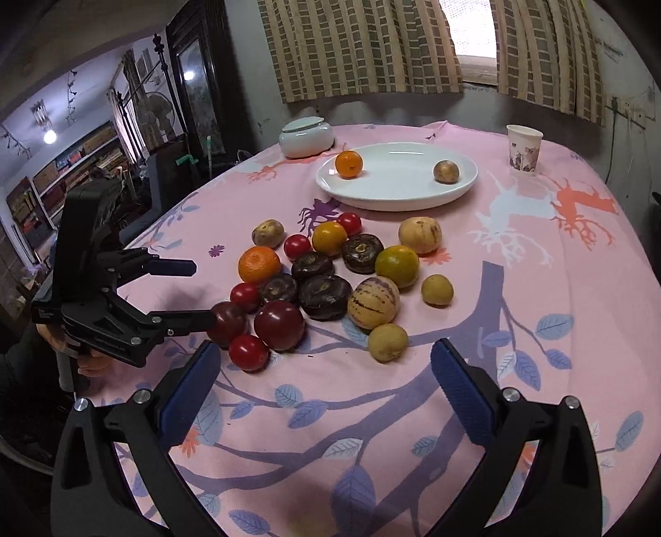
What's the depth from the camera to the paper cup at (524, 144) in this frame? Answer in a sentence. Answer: The estimated depth of the paper cup at (524, 144) from the camera is 291 millimetres.
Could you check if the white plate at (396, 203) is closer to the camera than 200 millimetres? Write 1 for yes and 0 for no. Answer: 0
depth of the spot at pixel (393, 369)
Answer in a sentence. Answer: From where the picture was taken, the spot at pixel (393, 369) is about 169 millimetres away.
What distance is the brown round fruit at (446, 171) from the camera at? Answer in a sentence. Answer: From the viewpoint of this photo, the brown round fruit at (446, 171) is 325 millimetres away.
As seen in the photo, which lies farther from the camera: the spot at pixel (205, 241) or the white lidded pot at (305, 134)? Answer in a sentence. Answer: Between the spot at pixel (205, 241) and the white lidded pot at (305, 134), the one lying at greater depth is the white lidded pot at (305, 134).
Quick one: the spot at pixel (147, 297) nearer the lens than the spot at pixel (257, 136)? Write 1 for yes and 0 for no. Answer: 1
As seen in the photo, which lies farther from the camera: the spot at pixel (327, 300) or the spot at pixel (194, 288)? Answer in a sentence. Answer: Ranking the spot at pixel (327, 300) and the spot at pixel (194, 288) by depth, the farther comes out as the spot at pixel (194, 288).
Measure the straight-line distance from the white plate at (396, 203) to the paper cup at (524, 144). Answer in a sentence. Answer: Going straight from the white plate at (396, 203) to the paper cup at (524, 144) covers 284 millimetres.
